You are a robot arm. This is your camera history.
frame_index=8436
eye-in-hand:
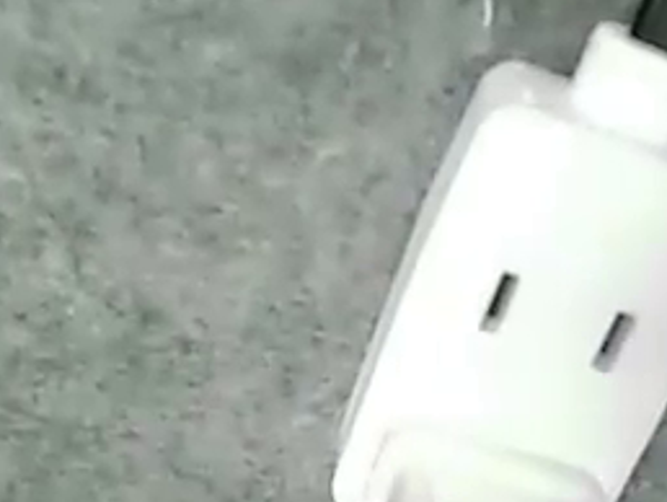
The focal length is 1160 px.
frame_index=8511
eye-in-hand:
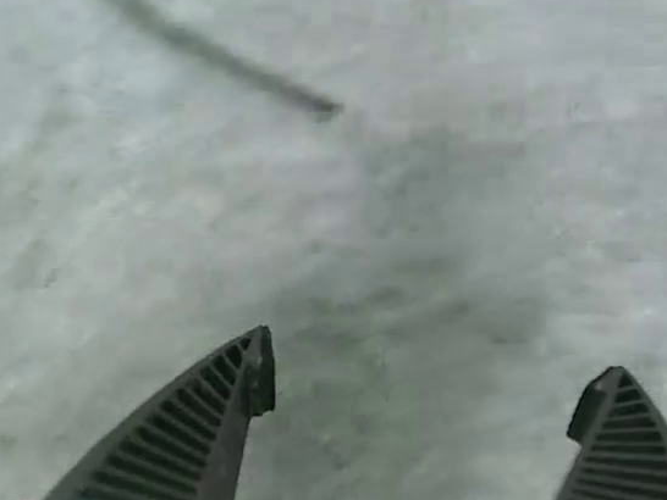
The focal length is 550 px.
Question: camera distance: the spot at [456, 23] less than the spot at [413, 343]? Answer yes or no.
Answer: No.

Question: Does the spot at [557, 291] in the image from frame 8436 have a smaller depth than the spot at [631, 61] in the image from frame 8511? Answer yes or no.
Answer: Yes.

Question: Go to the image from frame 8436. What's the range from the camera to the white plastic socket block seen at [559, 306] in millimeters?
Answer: 114

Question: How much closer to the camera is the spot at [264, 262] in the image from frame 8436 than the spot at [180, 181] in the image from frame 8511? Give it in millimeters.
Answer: 42

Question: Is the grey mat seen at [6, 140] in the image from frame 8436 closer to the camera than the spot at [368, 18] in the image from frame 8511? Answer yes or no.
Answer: Yes.

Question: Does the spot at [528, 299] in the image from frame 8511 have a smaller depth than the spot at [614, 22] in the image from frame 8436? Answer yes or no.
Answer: No.

